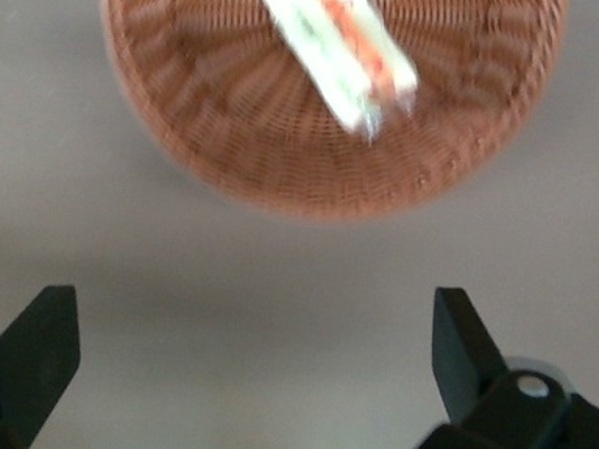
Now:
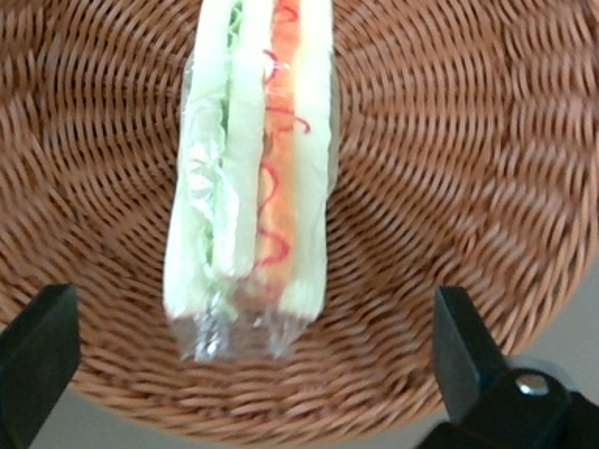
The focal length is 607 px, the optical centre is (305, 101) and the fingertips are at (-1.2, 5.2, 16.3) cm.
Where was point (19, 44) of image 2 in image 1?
[162, 20]
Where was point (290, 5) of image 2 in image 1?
out of view
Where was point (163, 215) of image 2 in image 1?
[288, 97]
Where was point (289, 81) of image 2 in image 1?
out of view
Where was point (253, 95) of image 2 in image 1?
[315, 8]
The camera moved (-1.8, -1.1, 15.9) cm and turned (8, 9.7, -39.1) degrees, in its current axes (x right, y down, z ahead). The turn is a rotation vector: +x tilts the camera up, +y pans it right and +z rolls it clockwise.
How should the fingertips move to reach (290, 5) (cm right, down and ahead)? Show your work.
Match in image 1: out of view, so can't triangulate
Depth: about 20.5 cm
Right of the camera = (x - centre x) * depth / focal length = (290 - 305) * 20.5 / 607 = -0.5 cm
Down from the camera = (y - centre y) * depth / focal length = (5 - 101) * 20.5 / 607 = -3.2 cm
From the fingertips = (right, down, depth) - fingertips = (-0.5, -3.2, 20.5) - (-1.2, 5.2, 16.3) = (0.7, -8.4, 4.2) cm
Would closing now pinch that exact spot? no
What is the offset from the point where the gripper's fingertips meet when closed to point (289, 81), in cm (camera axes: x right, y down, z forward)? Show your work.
Match in image 1: out of view, so can't triangulate
Depth: about 19.3 cm
Right of the camera = (x - centre x) * depth / focal length = (289 - 305) * 19.3 / 607 = -0.5 cm
Down from the camera = (y - centre y) * depth / focal length = (81 - 101) * 19.3 / 607 = -0.6 cm
From the fingertips = (right, down, depth) - fingertips = (-0.5, -0.6, 19.3) - (-1.2, 5.2, 16.3) = (0.7, -5.8, 3.0) cm
Would closing now pinch that exact spot? no
